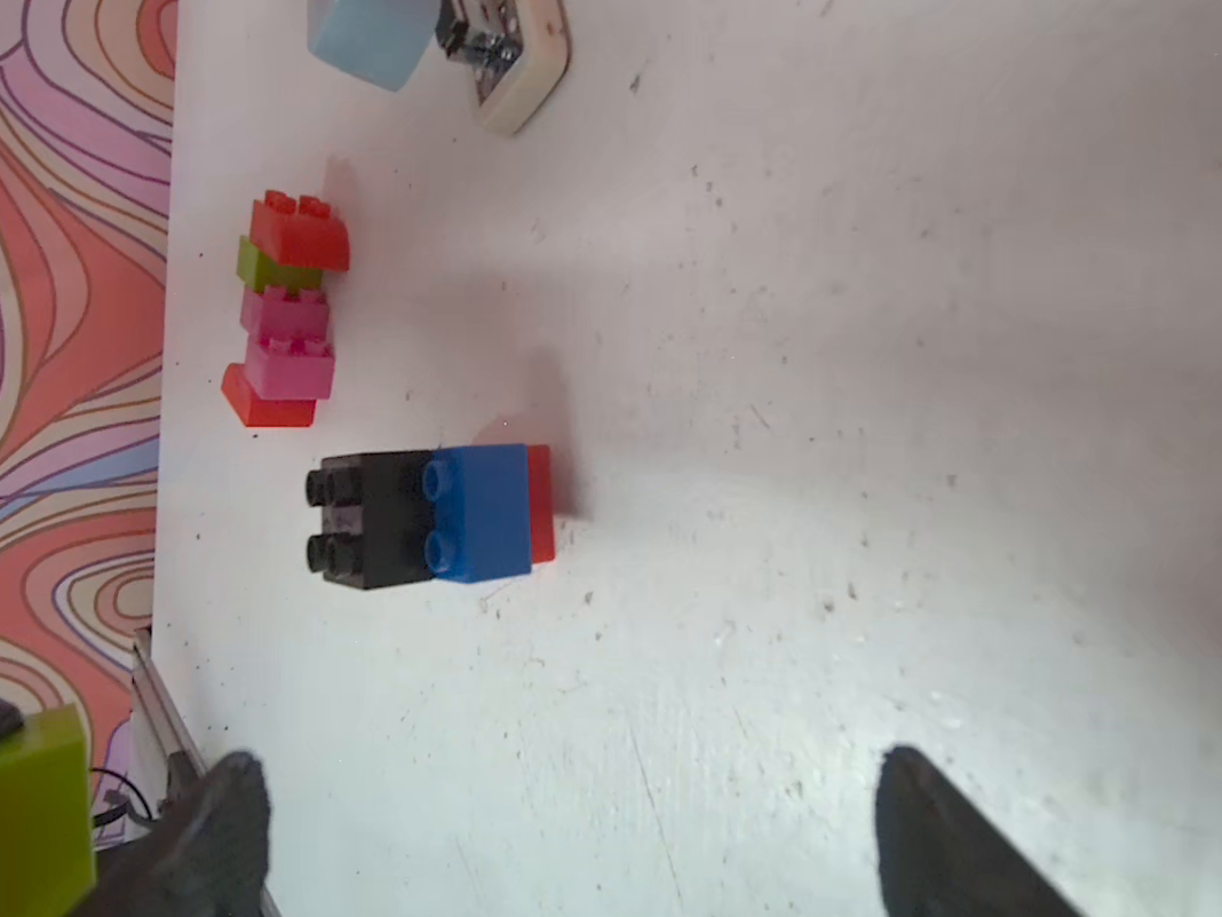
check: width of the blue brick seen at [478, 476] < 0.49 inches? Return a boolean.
False

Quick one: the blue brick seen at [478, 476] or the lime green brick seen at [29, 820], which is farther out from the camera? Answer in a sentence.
Of the lime green brick seen at [29, 820] and the blue brick seen at [478, 476], the more distant from the viewpoint is the blue brick.

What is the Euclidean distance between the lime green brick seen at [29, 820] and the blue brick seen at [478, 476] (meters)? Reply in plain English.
Straight-line distance, the lime green brick seen at [29, 820] to the blue brick seen at [478, 476]: 0.106 meters.

